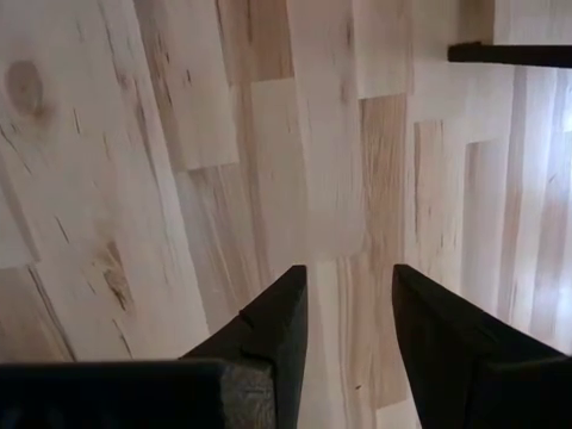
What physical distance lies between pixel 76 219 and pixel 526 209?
14.06 inches

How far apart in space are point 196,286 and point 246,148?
0.105m

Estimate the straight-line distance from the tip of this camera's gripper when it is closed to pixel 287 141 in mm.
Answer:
175

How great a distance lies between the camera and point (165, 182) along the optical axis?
0.844ft

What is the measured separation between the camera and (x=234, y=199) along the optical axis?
27.1 cm

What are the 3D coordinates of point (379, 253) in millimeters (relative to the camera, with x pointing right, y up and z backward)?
(77, -32, -311)

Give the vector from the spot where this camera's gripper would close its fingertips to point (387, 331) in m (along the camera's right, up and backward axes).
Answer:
(0.071, -0.085, -0.229)

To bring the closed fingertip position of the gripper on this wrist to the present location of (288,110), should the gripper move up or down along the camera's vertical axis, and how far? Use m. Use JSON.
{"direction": "up", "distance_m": 0.089}

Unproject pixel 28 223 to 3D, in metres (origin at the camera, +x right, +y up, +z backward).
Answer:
(-0.155, -0.005, -0.247)

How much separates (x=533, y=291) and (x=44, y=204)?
1.377 ft

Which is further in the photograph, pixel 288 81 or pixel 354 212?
pixel 354 212

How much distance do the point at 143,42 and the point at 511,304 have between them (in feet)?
1.257

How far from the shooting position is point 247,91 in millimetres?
251

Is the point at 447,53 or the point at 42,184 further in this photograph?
the point at 447,53

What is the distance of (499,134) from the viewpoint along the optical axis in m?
0.303

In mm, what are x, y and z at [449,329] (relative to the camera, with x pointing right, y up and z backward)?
(30, -21, -68)

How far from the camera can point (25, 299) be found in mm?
260

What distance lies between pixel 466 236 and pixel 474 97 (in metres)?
0.118

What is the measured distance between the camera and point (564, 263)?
0.366 meters

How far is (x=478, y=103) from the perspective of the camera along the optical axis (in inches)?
11.45

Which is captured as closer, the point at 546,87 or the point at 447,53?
the point at 447,53

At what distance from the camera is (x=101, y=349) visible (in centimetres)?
28.2

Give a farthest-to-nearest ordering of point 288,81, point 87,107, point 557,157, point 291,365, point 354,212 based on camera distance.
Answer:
1. point 557,157
2. point 354,212
3. point 288,81
4. point 87,107
5. point 291,365

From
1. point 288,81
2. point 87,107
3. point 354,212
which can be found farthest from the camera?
point 354,212

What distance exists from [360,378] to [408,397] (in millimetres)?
63

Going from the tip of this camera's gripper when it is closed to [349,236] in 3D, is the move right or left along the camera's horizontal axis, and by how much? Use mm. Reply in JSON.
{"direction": "right", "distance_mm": 30}

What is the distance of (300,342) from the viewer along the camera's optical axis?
0.079 m
